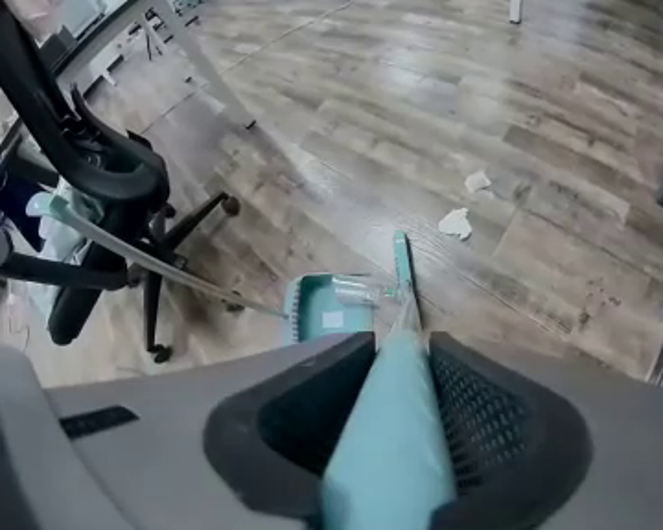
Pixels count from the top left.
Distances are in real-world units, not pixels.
What is the direct line distance between the spot at (496, 256) and the spot at (352, 175)? 56 cm.
The spot at (494, 168) is how far from the dustpan at (321, 306)? 70 cm.
Quick one: the dustpan at (321, 306) nearer the lens than the spot at (205, 10)? (Y/N) Y.
what is distance of the spot at (361, 207) to the camera 91 cm.
Ranking the spot at (627, 120) and the spot at (319, 0) by distance from the camera, which comes out farther? The spot at (319, 0).
Any idea how far the spot at (361, 207) is from the spot at (627, 120)? 108 cm.
